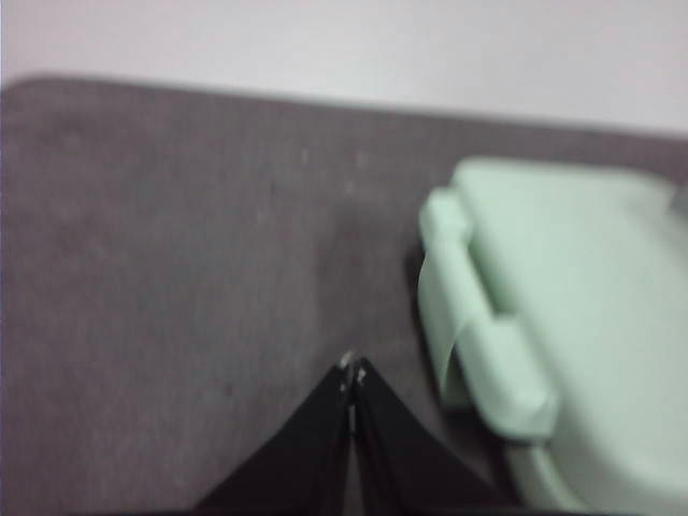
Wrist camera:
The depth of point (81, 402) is 0.255 m.
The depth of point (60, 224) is 0.376 m.
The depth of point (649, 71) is 0.690 m.
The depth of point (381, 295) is 0.354 m.
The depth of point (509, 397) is 0.192 m.
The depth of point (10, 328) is 0.289 m.
